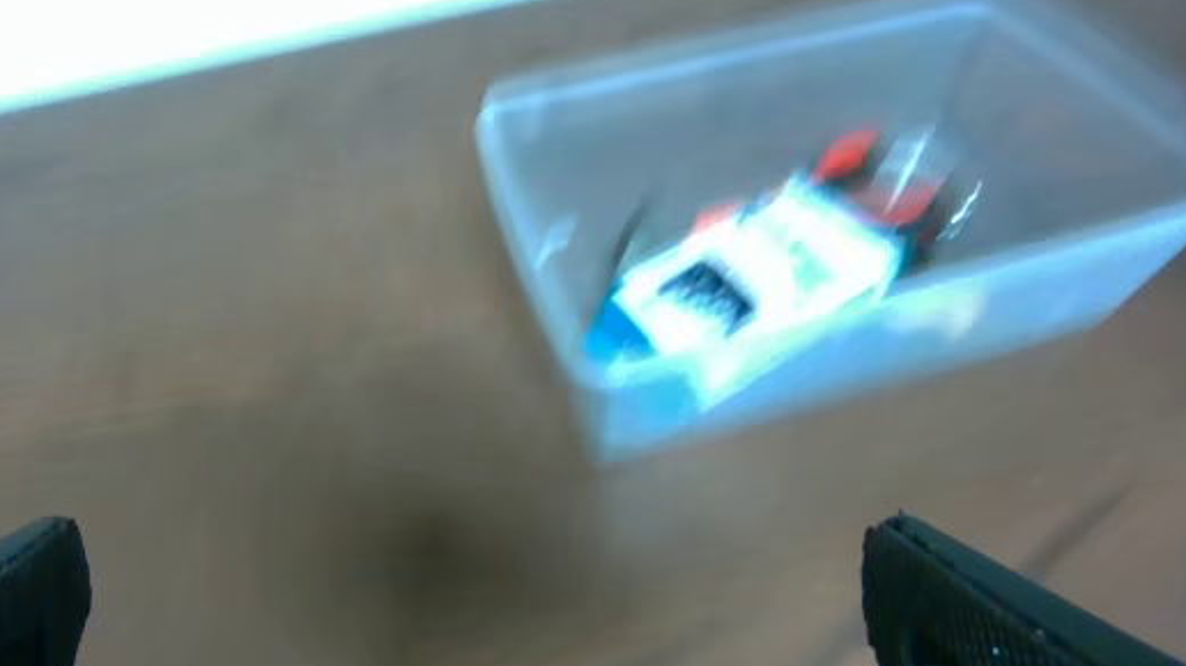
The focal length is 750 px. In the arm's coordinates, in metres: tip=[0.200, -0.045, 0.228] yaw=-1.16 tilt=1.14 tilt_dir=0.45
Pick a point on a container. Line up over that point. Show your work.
Container: pixel (669, 127)
Going straight down, the gripper lands: below the image
Gap right in the image: about 0.086 m
Gap up in the image: about 0.323 m
Image right, in the arm's axes = (cos(yaw), sin(yaw)) = (cos(-1.16), sin(-1.16)) = (0.399, -0.917)
Image up, in the arm's axes = (-sin(yaw), cos(yaw)) = (0.917, 0.399)
Move = gap right * image right + gap up * image up = 0.086 * (0.399, -0.917) + 0.323 * (0.917, 0.399) = (0.331, 0.050) m
Goal = tip + move = (0.200, -0.045) + (0.331, 0.050) = (0.531, 0.005) m
Length of the move = sqrt(0.331^2 + 0.050^2) = 0.335 m
Lined up already (within 0.02 m)? 0.335 >= 0.02, so no
